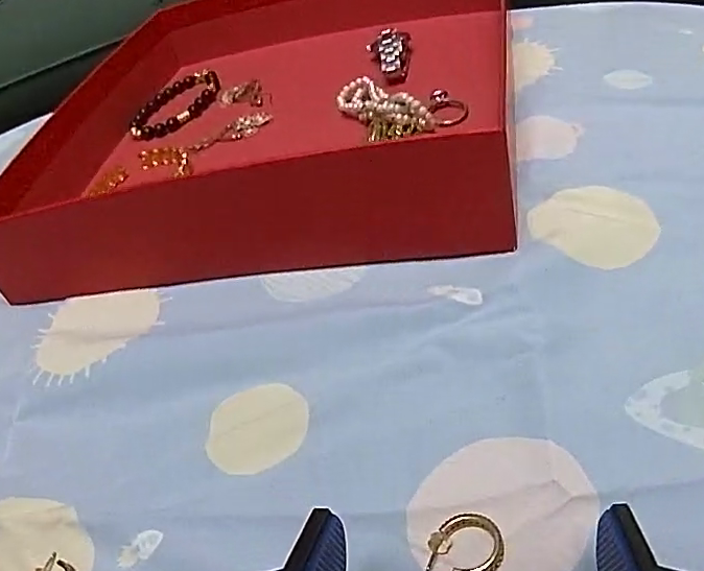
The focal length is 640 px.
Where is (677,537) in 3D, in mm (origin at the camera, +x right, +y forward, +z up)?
(76, 129, -59)

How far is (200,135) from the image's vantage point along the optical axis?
35.2 cm

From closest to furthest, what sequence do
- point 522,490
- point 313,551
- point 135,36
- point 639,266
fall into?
1. point 313,551
2. point 522,490
3. point 639,266
4. point 135,36

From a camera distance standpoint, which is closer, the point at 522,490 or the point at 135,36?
the point at 522,490

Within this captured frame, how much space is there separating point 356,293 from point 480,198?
53 mm

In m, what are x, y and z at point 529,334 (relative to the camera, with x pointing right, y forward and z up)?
(0.053, 0.187, -0.014)

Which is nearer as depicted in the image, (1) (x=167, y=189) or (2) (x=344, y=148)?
(2) (x=344, y=148)

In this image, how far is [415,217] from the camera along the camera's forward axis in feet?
0.693

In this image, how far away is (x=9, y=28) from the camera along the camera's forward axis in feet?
3.353

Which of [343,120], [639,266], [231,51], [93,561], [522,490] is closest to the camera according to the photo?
[522,490]

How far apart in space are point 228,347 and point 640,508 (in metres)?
0.143

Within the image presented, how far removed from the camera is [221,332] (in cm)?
22.6

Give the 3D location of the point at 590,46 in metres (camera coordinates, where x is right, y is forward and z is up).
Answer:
(0.123, 0.313, 0.132)

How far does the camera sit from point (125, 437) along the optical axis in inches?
8.03

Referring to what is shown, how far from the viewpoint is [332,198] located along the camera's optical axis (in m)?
0.211

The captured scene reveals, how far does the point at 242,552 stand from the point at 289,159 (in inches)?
4.66

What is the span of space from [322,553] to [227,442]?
0.295 ft

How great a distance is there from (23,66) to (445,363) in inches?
42.99

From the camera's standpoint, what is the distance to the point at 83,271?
0.258 m

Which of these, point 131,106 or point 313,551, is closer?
point 313,551

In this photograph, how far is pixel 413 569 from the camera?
0.145m

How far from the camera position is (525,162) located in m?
0.249

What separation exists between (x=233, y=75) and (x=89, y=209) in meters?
0.201
